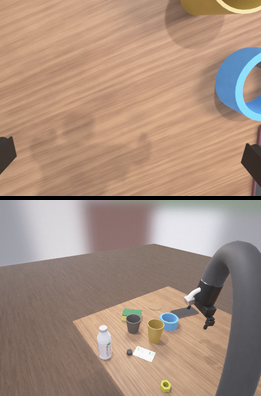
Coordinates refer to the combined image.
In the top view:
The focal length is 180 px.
[request] Looking at the image, how far left or right of the fingertips is the roll of tape?
(A) right by 13.0 cm
(B) left by 13.0 cm
[reply] A
[request] How much farther forward along the tool axis is the roll of tape than the fingertips?
(A) 15.3 cm
(B) 1.7 cm
(C) 3.6 cm
(D) 7.4 cm
[reply] A
